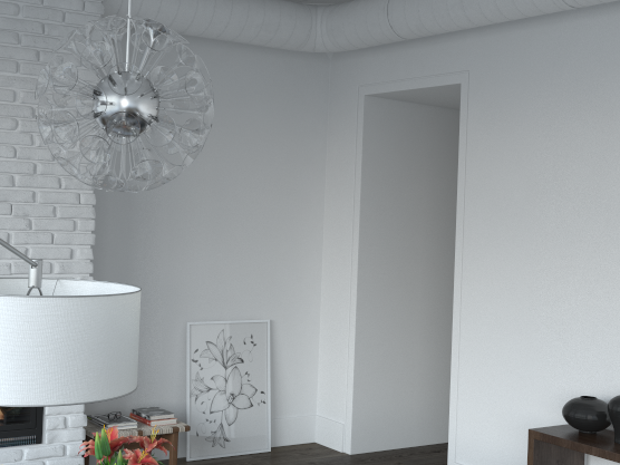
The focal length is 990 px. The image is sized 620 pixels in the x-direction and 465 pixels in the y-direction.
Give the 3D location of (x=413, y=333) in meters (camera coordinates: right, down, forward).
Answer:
(0.73, 0.71, 7.06)

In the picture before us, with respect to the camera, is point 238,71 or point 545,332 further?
point 238,71

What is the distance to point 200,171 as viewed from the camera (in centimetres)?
648

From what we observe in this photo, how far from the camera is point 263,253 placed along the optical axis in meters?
6.79

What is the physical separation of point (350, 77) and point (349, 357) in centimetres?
193

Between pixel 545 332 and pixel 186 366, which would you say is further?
pixel 186 366

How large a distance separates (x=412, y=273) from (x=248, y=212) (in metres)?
1.26

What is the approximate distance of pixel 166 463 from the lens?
249 inches

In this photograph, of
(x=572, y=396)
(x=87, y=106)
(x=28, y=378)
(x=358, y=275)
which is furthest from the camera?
(x=358, y=275)

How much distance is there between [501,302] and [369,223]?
1404 millimetres

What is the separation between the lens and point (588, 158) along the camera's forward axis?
5165 millimetres

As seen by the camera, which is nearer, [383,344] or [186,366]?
[186,366]

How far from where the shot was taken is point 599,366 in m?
5.10

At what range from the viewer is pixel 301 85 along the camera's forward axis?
6911 millimetres

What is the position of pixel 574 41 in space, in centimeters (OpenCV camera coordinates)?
(140, -101, 524)

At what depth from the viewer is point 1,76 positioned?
5.12 metres

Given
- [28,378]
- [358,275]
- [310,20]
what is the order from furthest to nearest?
[358,275] > [310,20] > [28,378]

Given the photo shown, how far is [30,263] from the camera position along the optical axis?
1.95 meters

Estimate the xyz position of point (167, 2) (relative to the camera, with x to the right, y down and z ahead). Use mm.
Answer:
(-840, -1357, 5763)

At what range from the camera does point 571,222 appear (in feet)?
17.2

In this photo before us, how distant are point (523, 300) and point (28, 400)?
408cm

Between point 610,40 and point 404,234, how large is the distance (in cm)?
233

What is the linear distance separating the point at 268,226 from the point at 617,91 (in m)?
2.65
